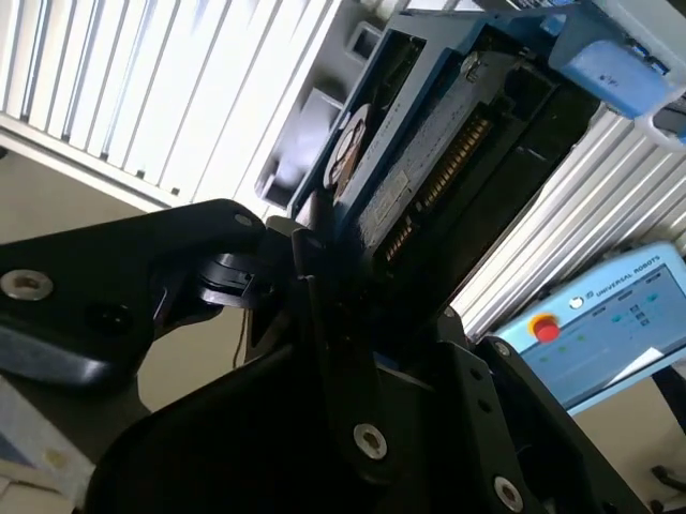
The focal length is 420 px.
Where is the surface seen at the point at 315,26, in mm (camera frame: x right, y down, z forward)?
(-26, -221, 396)

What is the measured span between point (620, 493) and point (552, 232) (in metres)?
0.486

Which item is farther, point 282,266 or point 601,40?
point 282,266

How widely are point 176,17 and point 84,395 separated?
428 millimetres

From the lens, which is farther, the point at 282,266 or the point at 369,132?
the point at 369,132

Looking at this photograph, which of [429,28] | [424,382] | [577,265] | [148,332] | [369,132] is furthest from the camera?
[577,265]

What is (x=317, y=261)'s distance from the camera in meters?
0.109

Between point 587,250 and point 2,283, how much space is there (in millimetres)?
590

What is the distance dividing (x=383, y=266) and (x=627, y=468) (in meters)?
2.606

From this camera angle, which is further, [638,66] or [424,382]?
[424,382]

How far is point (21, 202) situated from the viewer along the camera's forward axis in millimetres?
1363

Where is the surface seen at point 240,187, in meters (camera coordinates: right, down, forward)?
(-0.117, -0.083, 0.478)

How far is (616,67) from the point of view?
0.075 metres

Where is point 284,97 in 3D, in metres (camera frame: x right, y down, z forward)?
(-0.060, -0.166, 0.429)

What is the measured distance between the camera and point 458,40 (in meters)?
0.104

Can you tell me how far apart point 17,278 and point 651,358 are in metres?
0.723

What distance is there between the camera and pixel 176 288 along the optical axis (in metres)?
0.090

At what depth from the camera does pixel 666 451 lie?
6.563ft

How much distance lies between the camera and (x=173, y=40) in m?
0.400

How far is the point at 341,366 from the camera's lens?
0.248 ft

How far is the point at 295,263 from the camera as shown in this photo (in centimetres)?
10.6

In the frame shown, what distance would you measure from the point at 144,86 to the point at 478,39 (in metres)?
0.415

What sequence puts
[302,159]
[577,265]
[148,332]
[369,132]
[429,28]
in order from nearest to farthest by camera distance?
[148,332] < [429,28] < [369,132] < [302,159] < [577,265]
